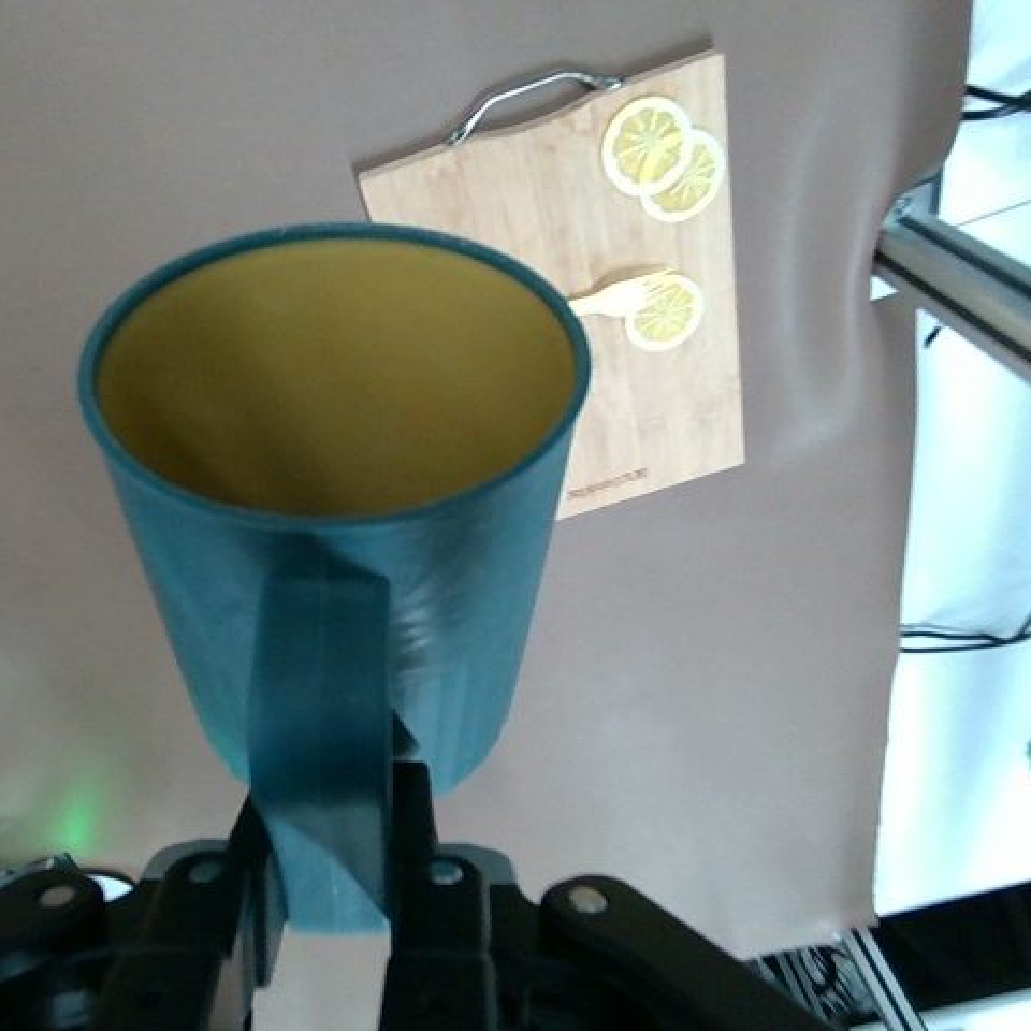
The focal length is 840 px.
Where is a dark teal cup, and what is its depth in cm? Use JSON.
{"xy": [329, 409], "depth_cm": 17.6}
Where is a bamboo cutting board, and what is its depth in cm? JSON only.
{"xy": [525, 192], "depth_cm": 55.0}
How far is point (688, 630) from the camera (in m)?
0.857
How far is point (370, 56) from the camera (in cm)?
50.6
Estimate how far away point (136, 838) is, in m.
0.982
